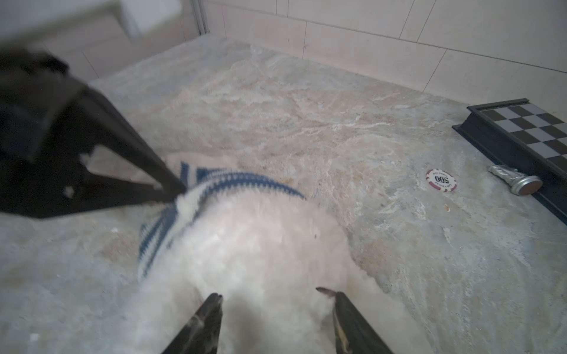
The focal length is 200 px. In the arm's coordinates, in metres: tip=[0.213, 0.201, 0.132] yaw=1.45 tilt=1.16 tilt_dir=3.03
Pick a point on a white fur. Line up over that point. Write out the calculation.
White fur: pixel (262, 248)
Spot straight below the gripper: (274, 336)
Error right in the image ≈ -0.005 m
Error up in the image ≈ 0.028 m
Image right, in the arm's axes = (cos(yaw), sin(yaw)) = (cos(1.45), sin(1.45)) = (0.121, 0.993)
Image up, in the arm's axes = (-sin(yaw), cos(yaw)) = (-0.993, 0.121)
Move = error right × image right + error up × image up = -0.005 × (0.121, 0.993) + 0.028 × (-0.993, 0.121) = (-0.028, -0.002) m
Target = tip + move = (0.213, 0.201) + (-0.028, -0.002) = (0.185, 0.199) m
Length of the move = √((-0.028)² + (-0.002)²) = 0.028 m
Lined up before moving (within 0.02 m)? 0.028 ≥ 0.02, so no
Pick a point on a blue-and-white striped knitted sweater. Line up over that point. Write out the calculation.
Blue-and-white striped knitted sweater: pixel (205, 182)
Spot straight below the gripper: (274, 336)
Error right in the image ≈ -0.050 m
Error up in the image ≈ 0.080 m
Image right, in the arm's axes = (cos(yaw), sin(yaw)) = (cos(1.45), sin(1.45)) = (0.121, 0.993)
Image up, in the arm's axes = (-sin(yaw), cos(yaw)) = (-0.993, 0.121)
Move = error right × image right + error up × image up = -0.050 × (0.121, 0.993) + 0.080 × (-0.993, 0.121) = (-0.085, -0.040) m
Target = tip + move = (0.213, 0.201) + (-0.085, -0.040) = (0.128, 0.161) m
Length of the move = √((-0.085)² + (-0.040)²) = 0.094 m
Lined up before moving (within 0.02 m)? 0.094 ≥ 0.02, so no
